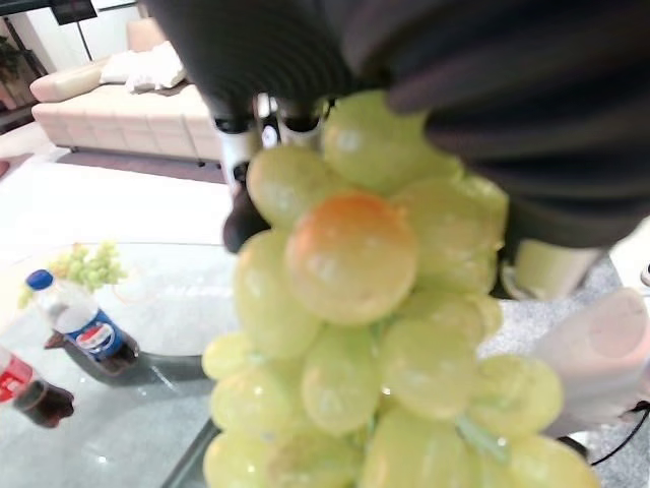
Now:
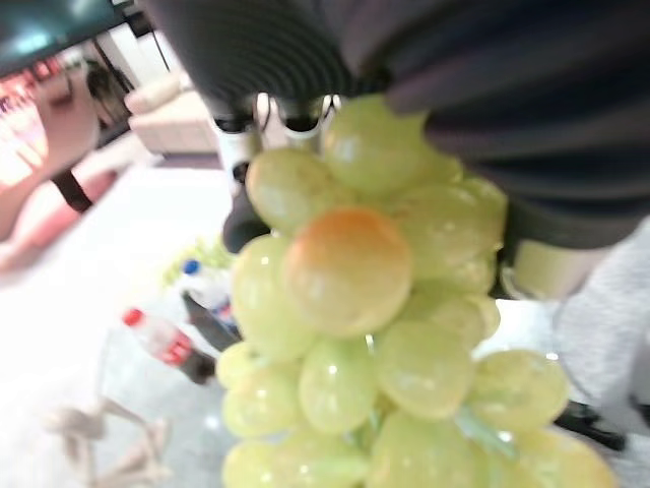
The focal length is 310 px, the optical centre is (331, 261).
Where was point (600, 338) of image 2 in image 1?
hidden
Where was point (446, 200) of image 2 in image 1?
moved
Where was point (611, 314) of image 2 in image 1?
[506, 343]
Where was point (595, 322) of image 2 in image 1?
[492, 351]
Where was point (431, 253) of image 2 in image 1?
moved
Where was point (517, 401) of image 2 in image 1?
moved
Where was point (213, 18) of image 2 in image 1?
on the gripper
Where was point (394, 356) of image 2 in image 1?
moved
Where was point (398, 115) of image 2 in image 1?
on the gripper
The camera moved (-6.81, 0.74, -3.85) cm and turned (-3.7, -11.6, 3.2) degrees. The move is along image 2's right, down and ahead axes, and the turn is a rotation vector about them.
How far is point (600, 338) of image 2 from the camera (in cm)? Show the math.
Match in image 1: hidden, so can't triangulate
Estimated depth ≈ 85.1 cm
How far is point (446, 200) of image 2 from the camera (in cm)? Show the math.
Match in image 1: it moved, so can't triangulate
Estimated depth ≈ 7.2 cm
